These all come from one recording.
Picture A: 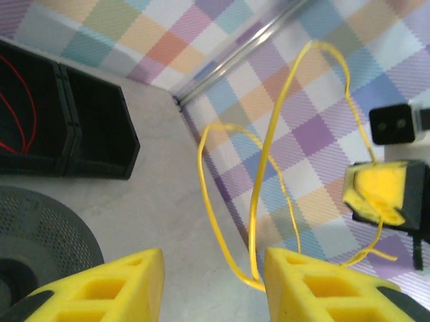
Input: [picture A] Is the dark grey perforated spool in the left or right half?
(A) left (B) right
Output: (A) left
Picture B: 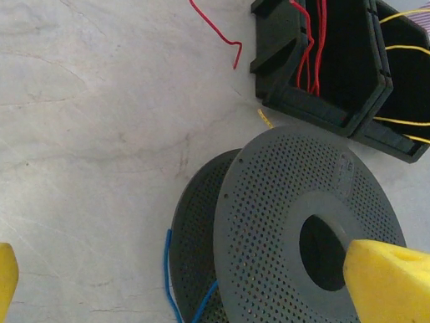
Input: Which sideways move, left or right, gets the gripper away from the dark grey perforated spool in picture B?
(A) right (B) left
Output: (B) left
